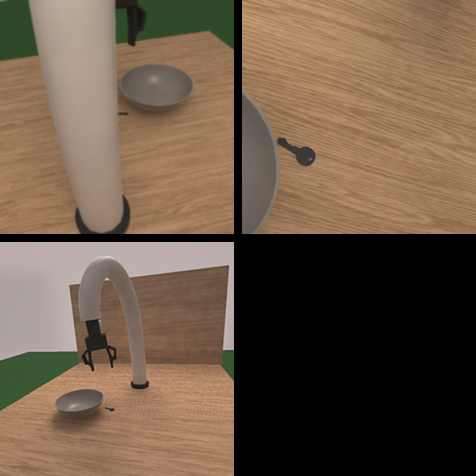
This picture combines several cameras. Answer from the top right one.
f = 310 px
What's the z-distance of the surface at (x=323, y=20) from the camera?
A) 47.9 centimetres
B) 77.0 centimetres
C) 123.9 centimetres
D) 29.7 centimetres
D
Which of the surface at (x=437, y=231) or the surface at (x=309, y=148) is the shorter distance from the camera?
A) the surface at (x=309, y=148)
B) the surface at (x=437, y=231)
A
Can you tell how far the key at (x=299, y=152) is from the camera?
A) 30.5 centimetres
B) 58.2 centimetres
A
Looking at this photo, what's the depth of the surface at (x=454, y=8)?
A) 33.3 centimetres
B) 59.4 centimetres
A
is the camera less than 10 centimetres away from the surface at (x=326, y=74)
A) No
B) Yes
A
